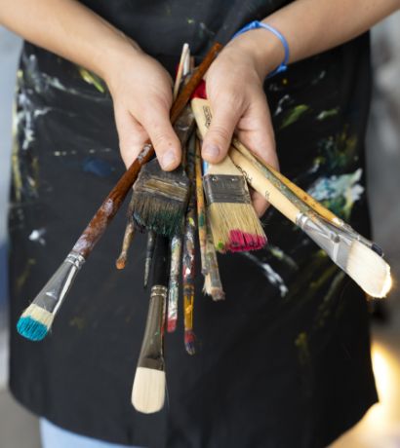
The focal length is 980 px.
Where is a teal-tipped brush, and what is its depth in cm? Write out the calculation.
Location: (49, 300)
Edges: (24, 337), (78, 254)
Size in the image = √((78 − 24)² + (337 − 254)²) = 99 px
True size ≈ 8.2 cm
Depth = focal length × true size ÷ size in the image = 980 × 8.2 ÷ 99 = 81.2 cm
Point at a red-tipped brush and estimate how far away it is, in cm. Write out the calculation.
Location: (226, 195)
Edges: (195, 92), (244, 249)
Size in the image = √((244 − 195)² + (249 − 92)²) = 164 px
True size ≈ 14.8 cm
Depth = focal length × true size ÷ size in the image = 980 × 14.8 ÷ 164 = 88.4 cm
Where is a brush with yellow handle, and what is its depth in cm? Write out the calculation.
Location: (309, 219)
Edges: (192, 106), (387, 291)
Size in the image = √((387 − 192)² + (291 − 106)²) = 269 px
True size ≈ 22.8 cm
Depth = focal length × true size ÷ size in the image = 980 × 22.8 ÷ 269 = 83.1 cm
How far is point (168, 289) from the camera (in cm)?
86.8
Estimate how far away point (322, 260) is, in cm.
115.0
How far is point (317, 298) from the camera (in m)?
1.15
